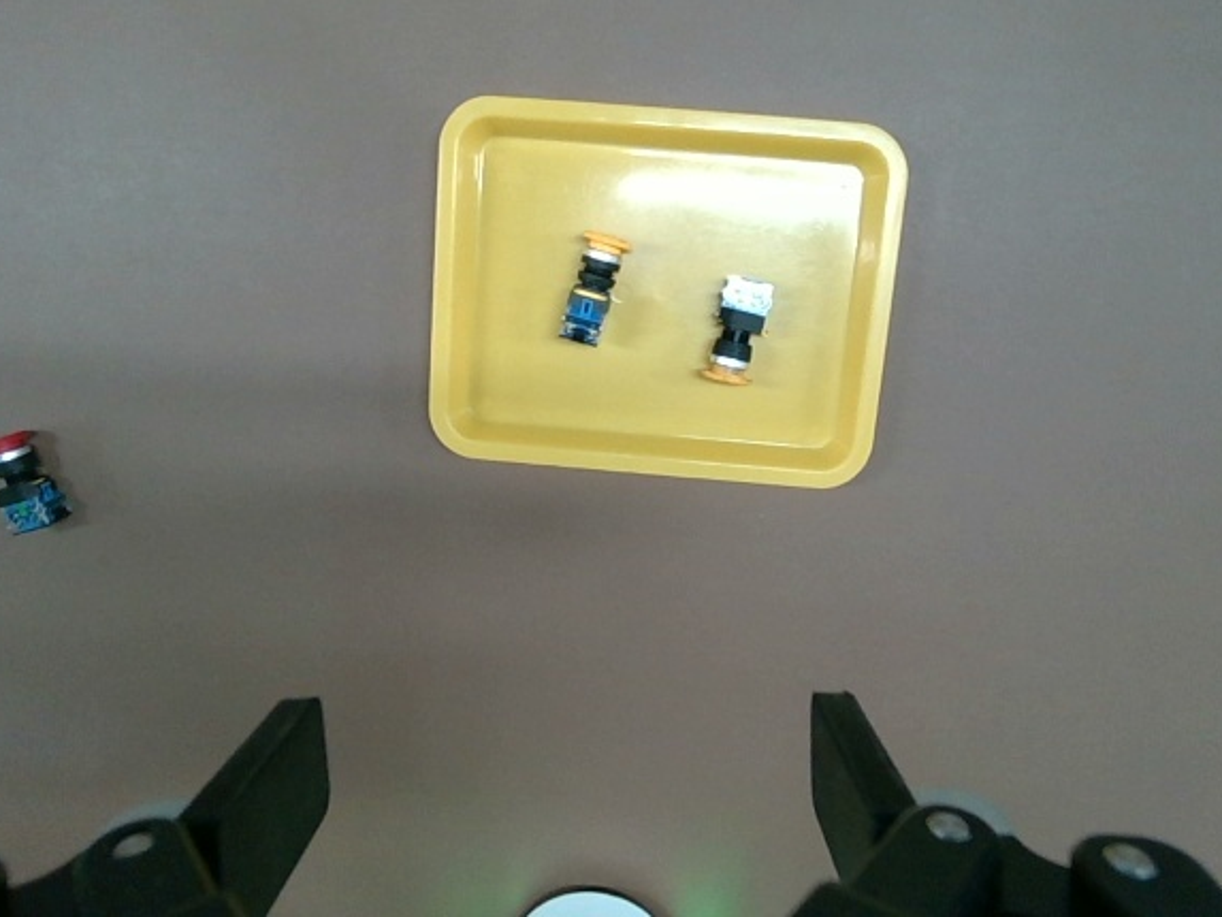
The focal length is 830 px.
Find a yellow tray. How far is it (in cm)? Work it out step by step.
Location: (781, 201)
Endpoints: (436, 272), (889, 309)
Apparent size = √((889 − 436)² + (309 − 272)²) = 455 px
Actual size ≈ 33.0 cm
Distance = focal length × actual size ÷ apparent size = 830 × 33.0 ÷ 455 = 60.2 cm
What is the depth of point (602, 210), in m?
0.619
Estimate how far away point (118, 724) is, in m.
0.715
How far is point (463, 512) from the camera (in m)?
0.664
